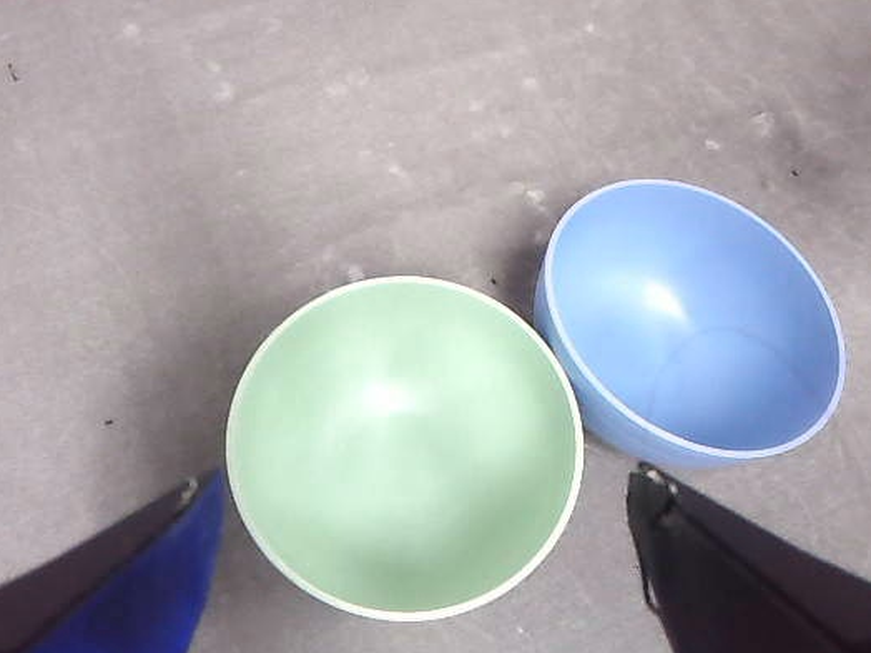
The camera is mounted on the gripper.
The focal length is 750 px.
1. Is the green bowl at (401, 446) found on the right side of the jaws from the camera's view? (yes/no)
no
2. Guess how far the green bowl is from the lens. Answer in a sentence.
The camera is separated from the green bowl by 399 mm.
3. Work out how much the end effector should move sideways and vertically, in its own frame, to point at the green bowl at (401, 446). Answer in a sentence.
The sideways and vertical offset from the gripper's axis to the green bowl at (401, 446) is 14 mm to the left and 122 mm down.
